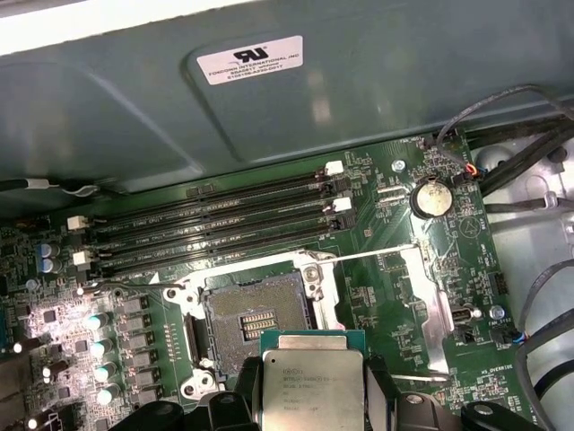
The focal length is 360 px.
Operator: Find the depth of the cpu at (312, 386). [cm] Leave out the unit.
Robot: 14.6
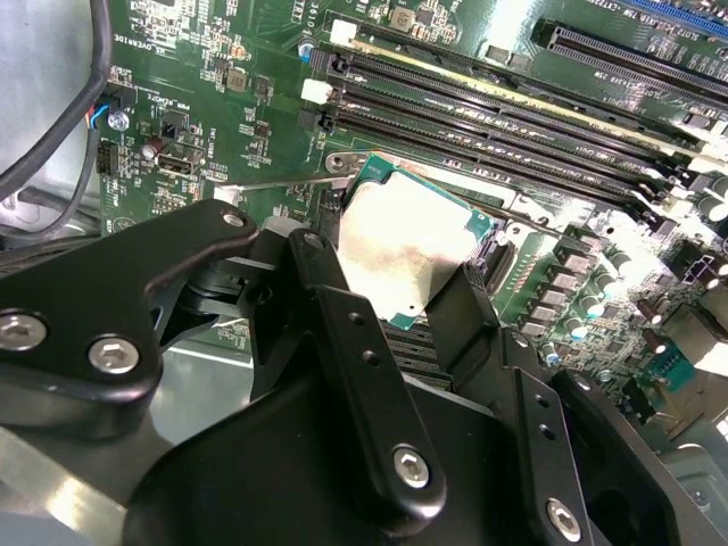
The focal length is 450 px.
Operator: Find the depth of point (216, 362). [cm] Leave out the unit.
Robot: 23.7
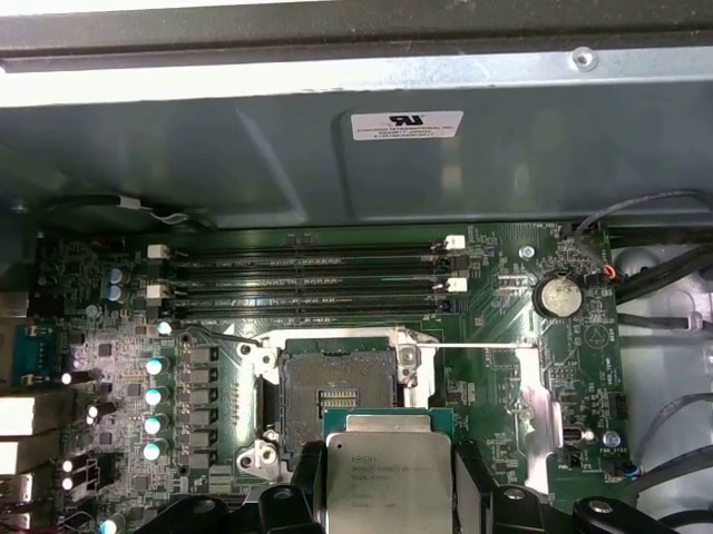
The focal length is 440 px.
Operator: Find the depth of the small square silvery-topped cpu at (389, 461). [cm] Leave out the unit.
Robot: 14.7
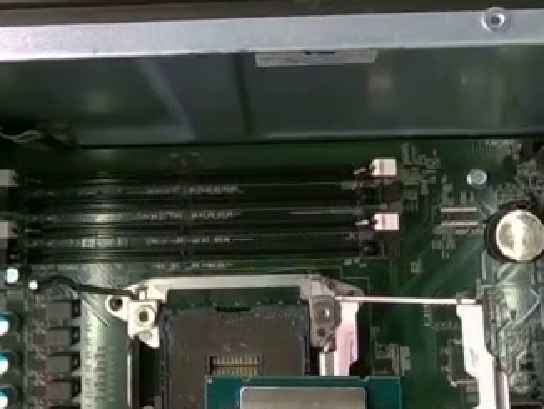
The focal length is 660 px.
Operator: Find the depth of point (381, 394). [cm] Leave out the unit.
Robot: 15.6
